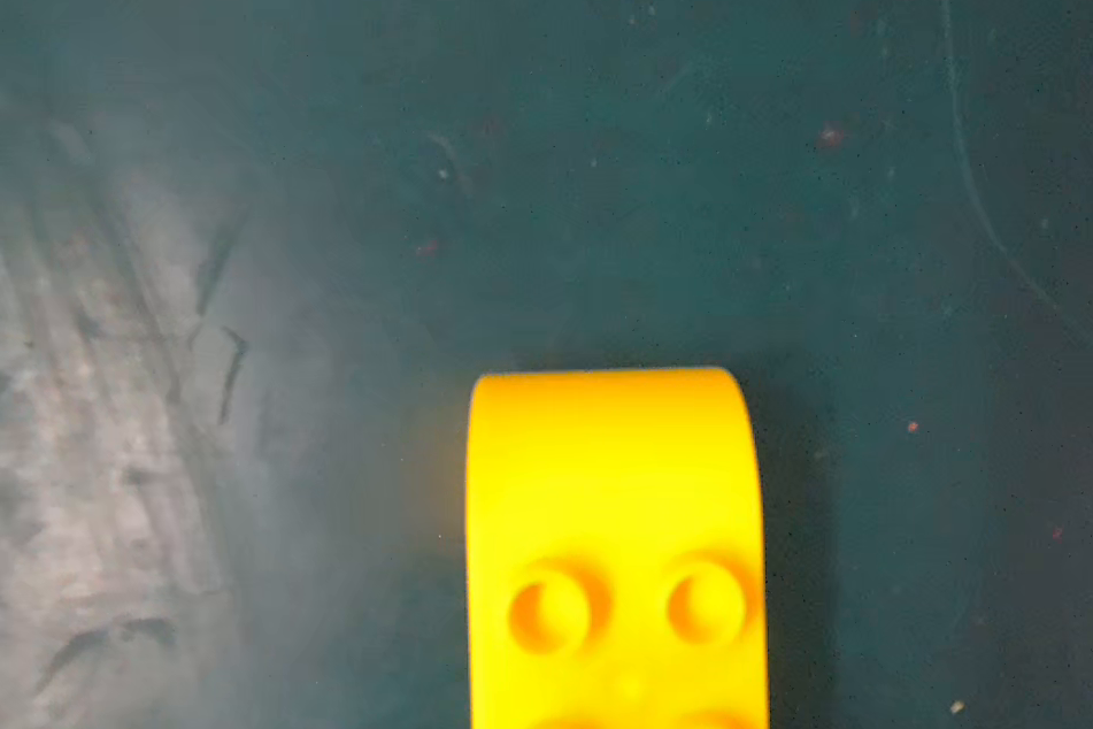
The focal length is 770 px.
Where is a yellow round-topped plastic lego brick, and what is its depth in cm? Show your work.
Position in the image: (618, 608)
Edge pixels: (470, 656), (765, 648)
Apparent span = sqrt((765 - 470)^2 + (656 - 648)^2) = 295 px
True span ≈ 3.2 cm
Depth = focal length * true span / apparent span = 770 * 3.2 / 295 = 8.4 cm
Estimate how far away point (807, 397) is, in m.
0.11
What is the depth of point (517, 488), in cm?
8.5
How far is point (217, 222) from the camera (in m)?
0.10
